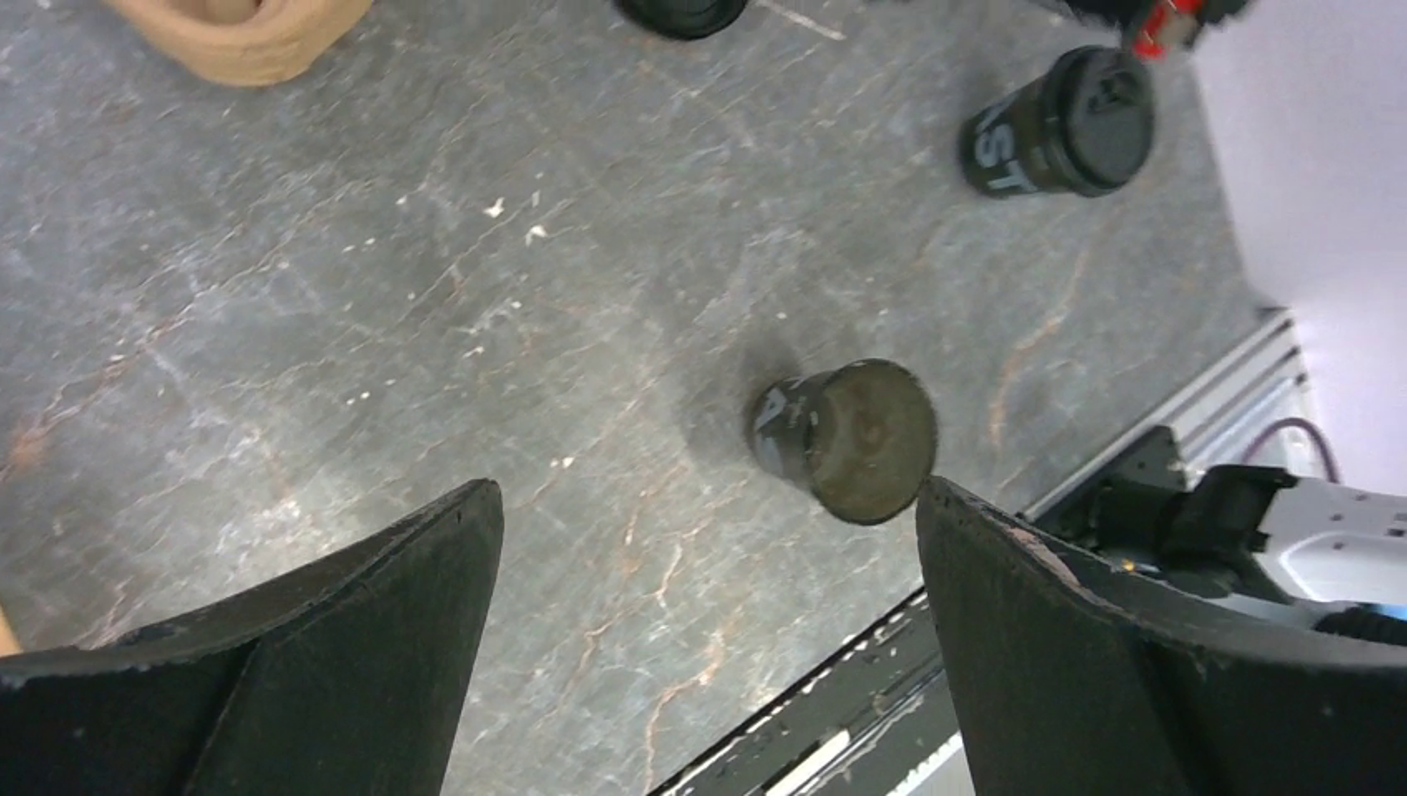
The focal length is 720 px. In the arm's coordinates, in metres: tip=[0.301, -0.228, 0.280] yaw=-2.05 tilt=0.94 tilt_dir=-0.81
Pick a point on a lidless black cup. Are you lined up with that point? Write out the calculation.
Lidless black cup: pixel (842, 431)
Going straight down, the gripper lands at: (509, 427)
Error right in the image: about 0.149 m
Error up in the image: about -0.001 m
Image right, in the arm's axes = (cos(yaw), sin(yaw)) = (cos(-2.05), sin(-2.05)) = (-0.461, -0.887)
Image up, in the arm's axes = (-sin(yaw), cos(yaw)) = (0.887, -0.461)
Move = error right * image right + error up * image up = 0.149 * (-0.461, -0.887) + (-0.001) * (0.887, -0.461) = (-0.070, -0.132) m
Target = tip + move = (0.301, -0.228) + (-0.070, -0.132) = (0.231, -0.360) m
Distance to move = sqrt((-0.070)^2 + (-0.132)^2) = 0.149 m
Lined up (within 0.02 m)? 0.149 >= 0.02, so no
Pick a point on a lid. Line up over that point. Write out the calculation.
Lid: pixel (1105, 90)
Going straight down, the gripper lands at: (509, 427)
Error right in the image: about 0.331 m
Error up in the image: about 0.198 m
Image right, in the arm's axes = (cos(yaw), sin(yaw)) = (cos(-2.05), sin(-2.05)) = (-0.461, -0.887)
Image up, in the arm's axes = (-sin(yaw), cos(yaw)) = (0.887, -0.461)
Move = error right * image right + error up * image up = 0.331 * (-0.461, -0.887) + 0.198 * (0.887, -0.461) = (0.023, -0.385) m
Target = tip + move = (0.301, -0.228) + (0.023, -0.385) = (0.324, -0.613) m
Distance to move = sqrt(0.023^2 + (-0.385)^2) = 0.386 m
Lined up already (within 0.02 m)? 0.386 >= 0.02, so no
